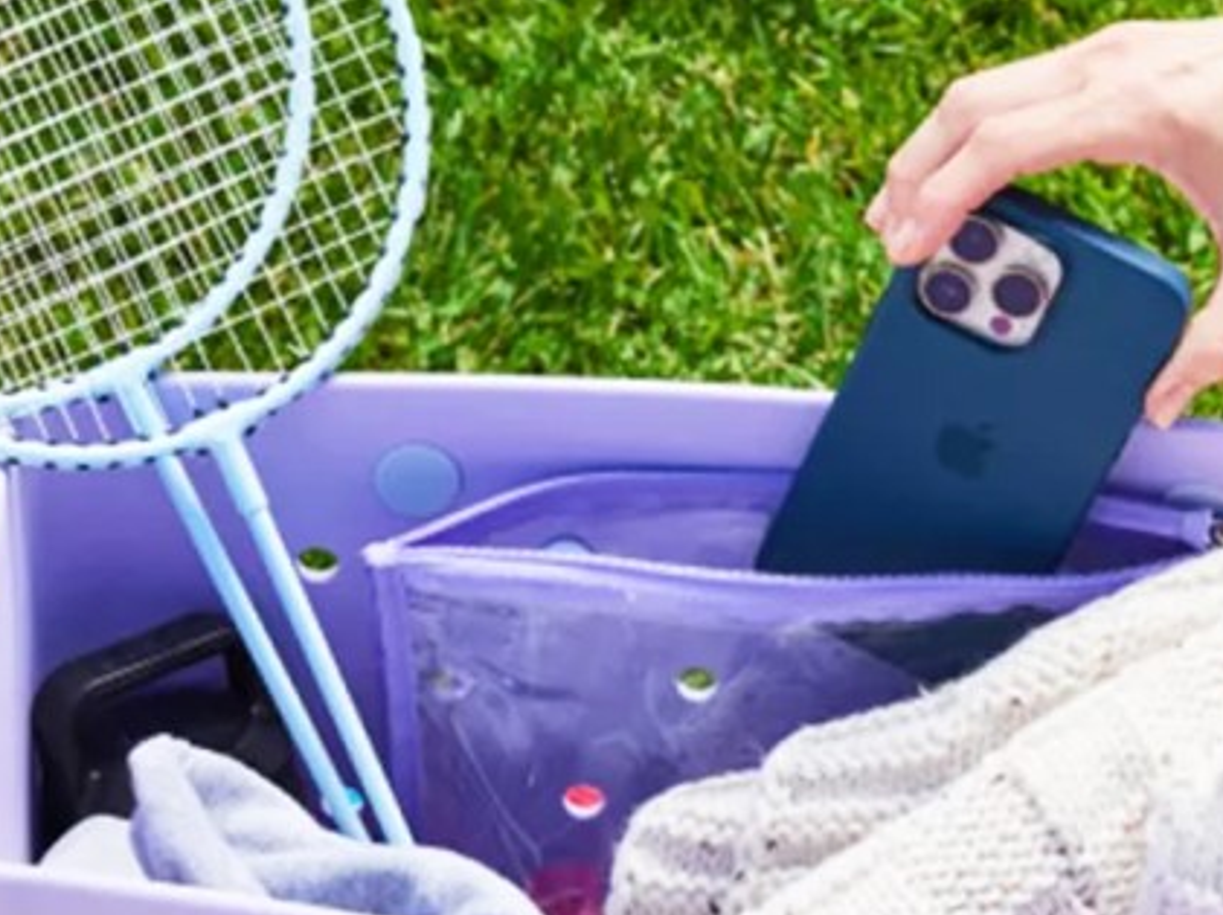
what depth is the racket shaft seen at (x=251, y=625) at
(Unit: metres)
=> 1.70 metres
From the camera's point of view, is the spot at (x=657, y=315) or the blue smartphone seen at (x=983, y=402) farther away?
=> the spot at (x=657, y=315)
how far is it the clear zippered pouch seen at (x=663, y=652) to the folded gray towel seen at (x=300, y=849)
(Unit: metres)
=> 0.17 metres
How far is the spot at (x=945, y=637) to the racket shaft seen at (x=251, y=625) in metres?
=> 0.21 metres
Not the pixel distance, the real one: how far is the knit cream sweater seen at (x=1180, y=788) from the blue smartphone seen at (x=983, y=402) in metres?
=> 0.16 metres
